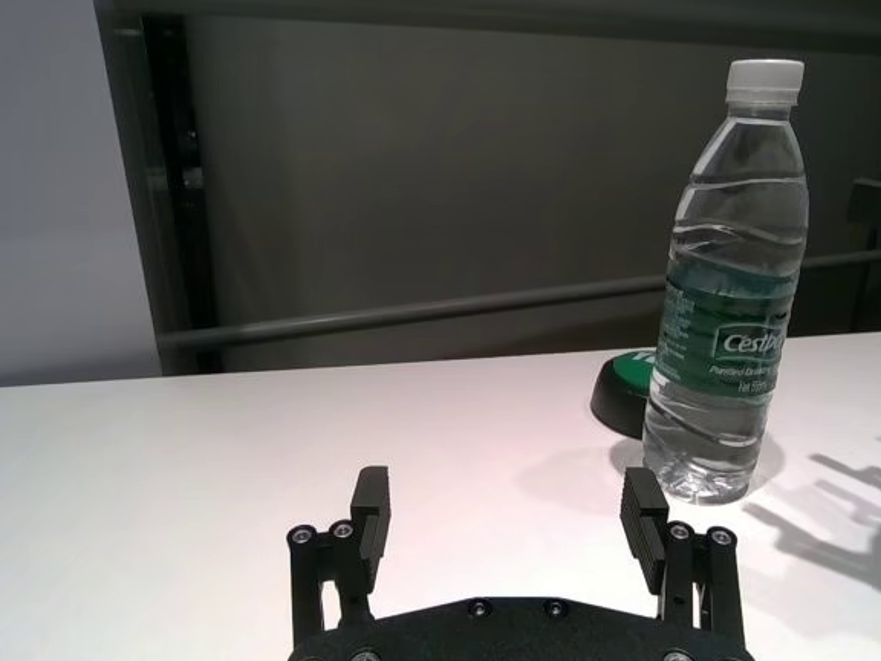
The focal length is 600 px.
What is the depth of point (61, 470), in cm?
33.6
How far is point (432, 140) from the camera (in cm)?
85.6
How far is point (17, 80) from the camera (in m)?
0.381
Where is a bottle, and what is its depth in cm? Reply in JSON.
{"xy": [741, 222], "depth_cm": 26.7}
